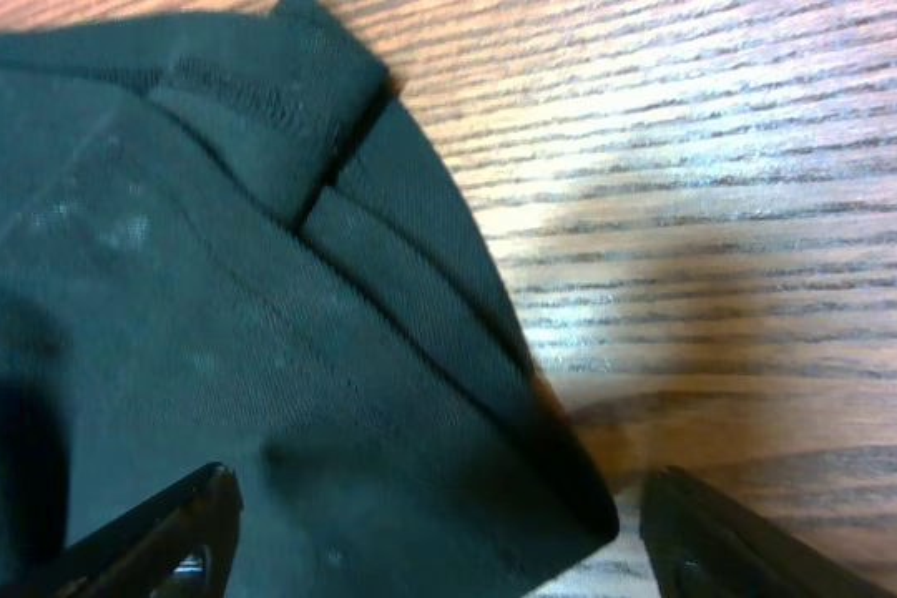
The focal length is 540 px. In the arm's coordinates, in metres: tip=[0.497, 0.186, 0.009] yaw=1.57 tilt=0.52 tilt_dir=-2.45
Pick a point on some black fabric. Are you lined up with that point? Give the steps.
Black fabric: at (210, 293)
Going straight down, the gripper lands at: (455, 477)
Offset right in the image ≈ -0.056 m
Offset up in the image ≈ 0.035 m
Image right, in the arm's axes = (cos(yaw), sin(yaw)) = (cos(1.57), sin(1.57)) = (0.001, 1.000)
Image up, in the arm's axes = (-sin(yaw), cos(yaw)) = (-1.000, 0.001)
Move = offset right * image right + offset up * image up = -0.056 * (0.001, 1.000) + 0.035 * (-1.000, 0.001) = (-0.035, -0.056) m
Target = tip + move = (0.497, 0.186) + (-0.035, -0.056) = (0.462, 0.130) m
Distance to move = sqrt((-0.035)^2 + (-0.056)^2) = 0.066 m
Lined up (within 0.02 m)? 0.066 >= 0.02, so no
